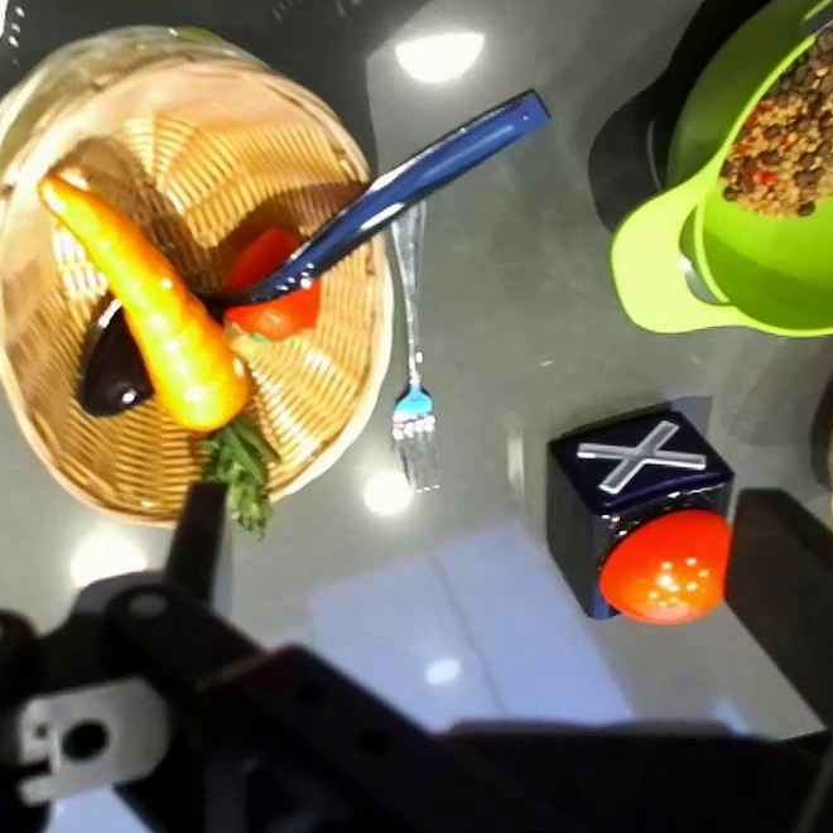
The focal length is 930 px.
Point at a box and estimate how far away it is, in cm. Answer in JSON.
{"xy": [630, 468], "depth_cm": 59.7}
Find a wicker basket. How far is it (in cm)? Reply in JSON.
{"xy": [313, 413], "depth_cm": 50.9}
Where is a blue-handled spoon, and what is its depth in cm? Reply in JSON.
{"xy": [439, 164], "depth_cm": 37.5}
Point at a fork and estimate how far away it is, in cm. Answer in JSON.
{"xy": [414, 413], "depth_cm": 57.8}
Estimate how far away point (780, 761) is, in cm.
9.2
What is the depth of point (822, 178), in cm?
52.9
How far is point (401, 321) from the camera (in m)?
0.540
